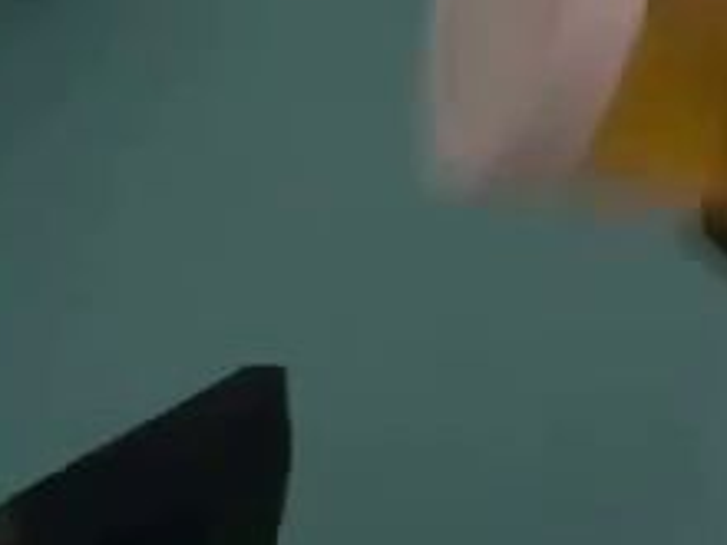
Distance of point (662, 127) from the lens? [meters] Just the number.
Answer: 0.10
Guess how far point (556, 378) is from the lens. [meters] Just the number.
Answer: 0.34
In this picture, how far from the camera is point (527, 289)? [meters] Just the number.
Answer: 0.36
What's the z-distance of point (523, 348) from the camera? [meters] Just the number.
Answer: 0.34
